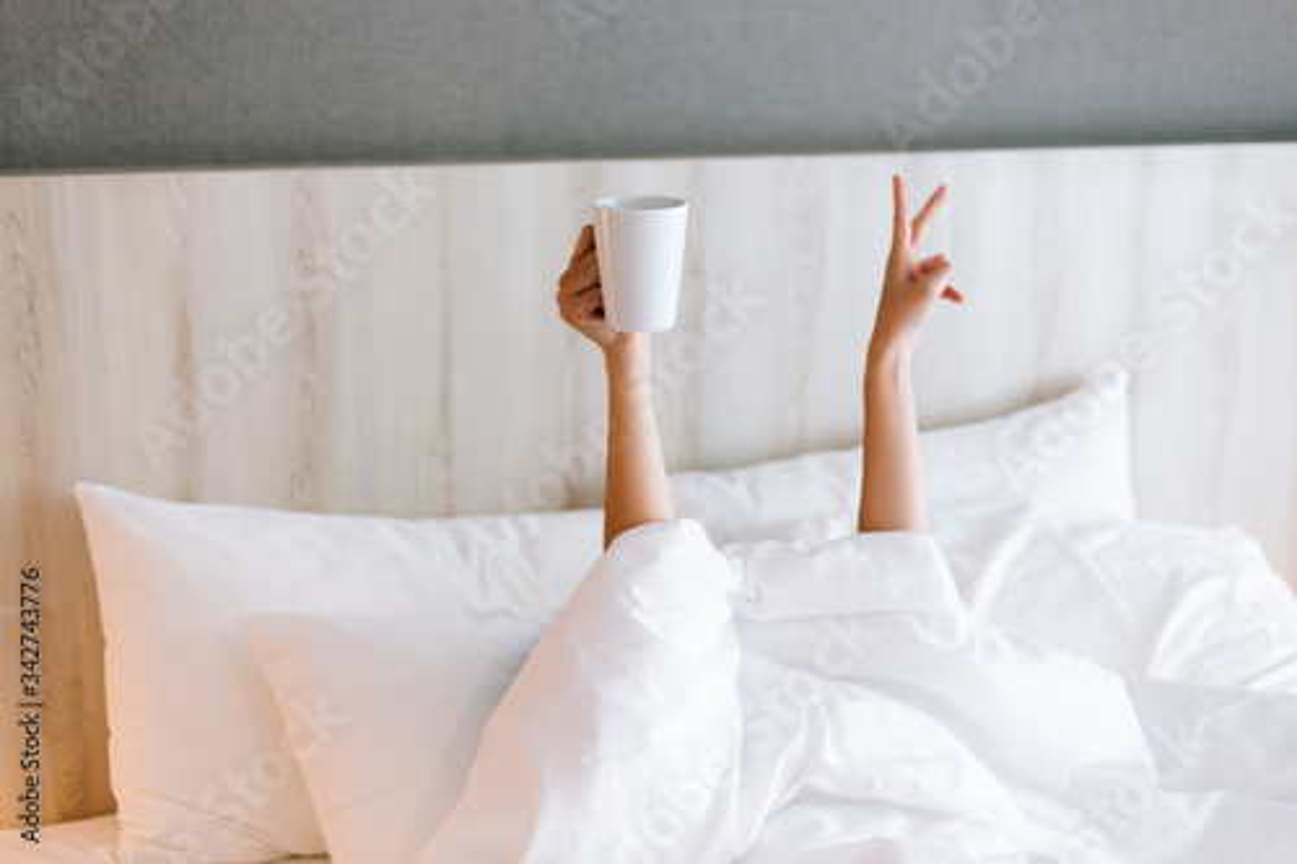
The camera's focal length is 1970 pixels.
3D dist the spot at (177, 408) to the white mug at (639, 258): 0.5 meters
range to the white mug: 1.6 meters
depth at the spot at (979, 582): 2.0 meters
depth reading for the spot at (961, 102): 2.2 meters
the spot at (16, 154) range from camera: 1.9 meters
depth reading for the spot at (177, 408): 1.9 meters
direct distance the spot at (16, 154)–the spot at (979, 582): 1.0 meters
